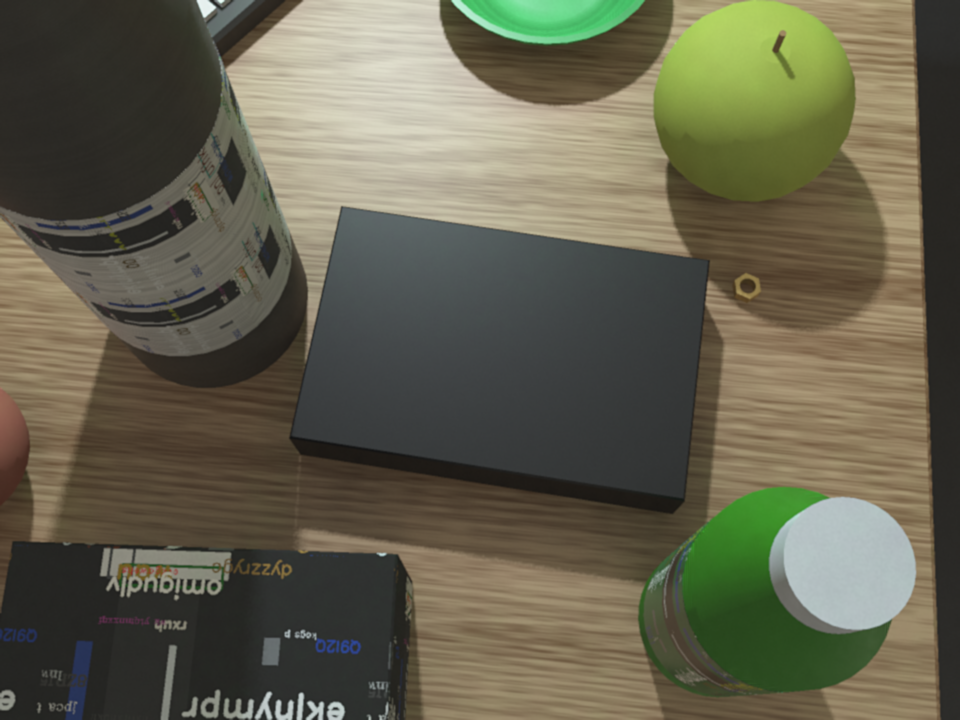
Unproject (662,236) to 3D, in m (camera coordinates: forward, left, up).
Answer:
(0.441, -0.075, 0.051)

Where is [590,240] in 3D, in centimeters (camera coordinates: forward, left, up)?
(44.0, -4.5, 4.9)

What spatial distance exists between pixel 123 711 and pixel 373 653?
0.07 m

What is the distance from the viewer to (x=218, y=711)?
1.026 feet

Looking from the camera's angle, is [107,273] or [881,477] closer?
[107,273]

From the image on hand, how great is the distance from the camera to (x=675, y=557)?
0.34 m

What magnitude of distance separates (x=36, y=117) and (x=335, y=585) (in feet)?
0.52

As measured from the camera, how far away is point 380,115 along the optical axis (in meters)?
0.46

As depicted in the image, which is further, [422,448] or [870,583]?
[422,448]

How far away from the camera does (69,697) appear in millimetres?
314

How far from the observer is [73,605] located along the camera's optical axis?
32.2 cm

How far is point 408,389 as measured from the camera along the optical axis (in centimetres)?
39.2

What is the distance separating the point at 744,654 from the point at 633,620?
11.6 centimetres

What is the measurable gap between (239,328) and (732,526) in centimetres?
18.6

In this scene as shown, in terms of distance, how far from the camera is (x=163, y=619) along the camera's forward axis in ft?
1.05

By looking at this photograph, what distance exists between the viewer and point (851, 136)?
455 mm

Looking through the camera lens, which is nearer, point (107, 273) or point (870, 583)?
point (870, 583)
